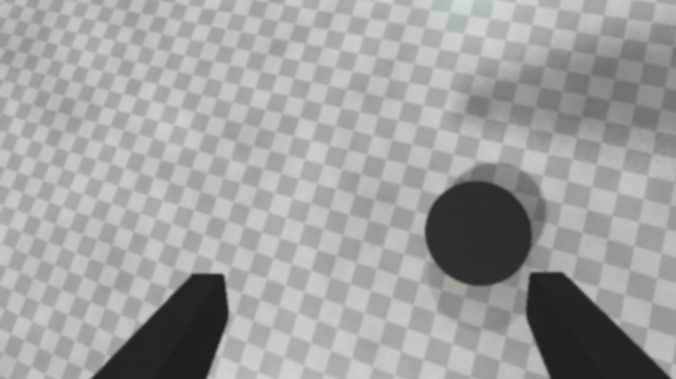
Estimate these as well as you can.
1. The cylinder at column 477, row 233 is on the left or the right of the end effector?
Right.
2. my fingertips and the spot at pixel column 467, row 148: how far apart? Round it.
15 cm.
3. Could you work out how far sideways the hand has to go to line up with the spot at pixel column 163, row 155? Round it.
Left: 13 cm.
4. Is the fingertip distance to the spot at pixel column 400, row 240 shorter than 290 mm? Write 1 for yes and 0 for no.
1
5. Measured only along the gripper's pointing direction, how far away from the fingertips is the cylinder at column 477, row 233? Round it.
10 cm.
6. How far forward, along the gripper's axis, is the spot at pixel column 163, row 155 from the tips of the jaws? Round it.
18 cm.
